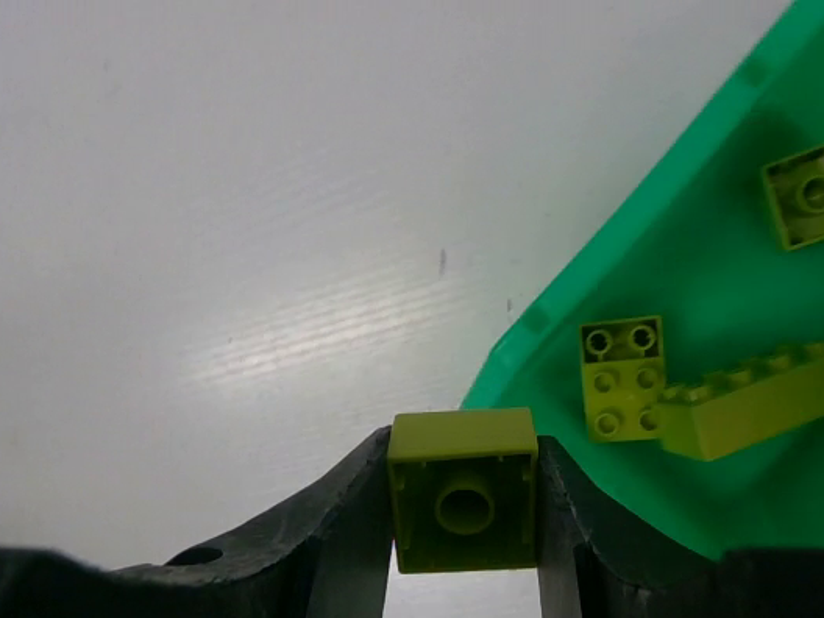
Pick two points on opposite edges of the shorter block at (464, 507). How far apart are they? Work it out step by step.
Physical span ≈ 3.5 cm
Endpoints: (460, 411), (467, 570)
Span in pixels = √((467 - 460)² + (570 - 411)²) = 159 px
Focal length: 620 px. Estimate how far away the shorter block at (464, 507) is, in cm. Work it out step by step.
Depth = focal length × physical span / span in pixels = 620 × 3.5 / 159 = 13.6 cm
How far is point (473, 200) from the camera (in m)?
0.258
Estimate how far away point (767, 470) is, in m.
0.243
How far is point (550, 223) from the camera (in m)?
0.253
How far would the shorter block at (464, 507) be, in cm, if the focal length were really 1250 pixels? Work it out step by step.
Depth = focal length × physical span / span in pixels = 1250 × 3.5 / 159 = 27.5 cm
